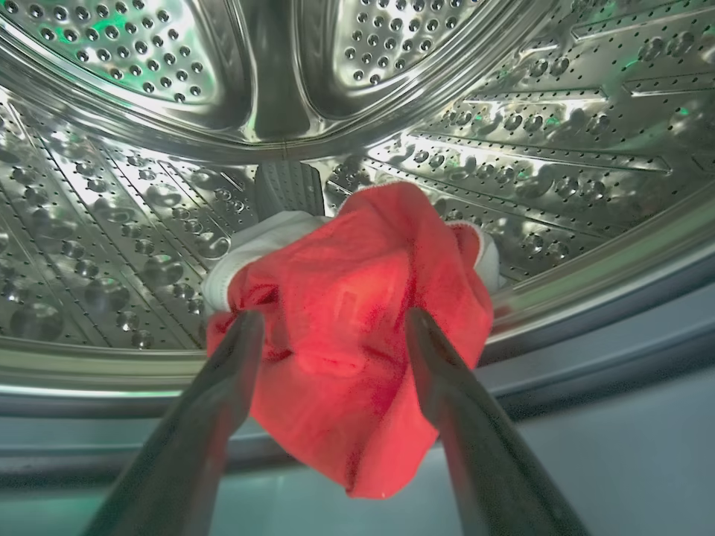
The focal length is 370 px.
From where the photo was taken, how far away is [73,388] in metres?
0.148

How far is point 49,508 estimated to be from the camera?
124 millimetres

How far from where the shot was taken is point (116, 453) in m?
0.141

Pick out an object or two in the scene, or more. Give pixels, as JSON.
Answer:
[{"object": "drum", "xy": [43, 222]}, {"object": "red garment", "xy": [348, 351]}]

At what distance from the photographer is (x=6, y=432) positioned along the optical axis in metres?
0.130

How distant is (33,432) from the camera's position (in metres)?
0.135
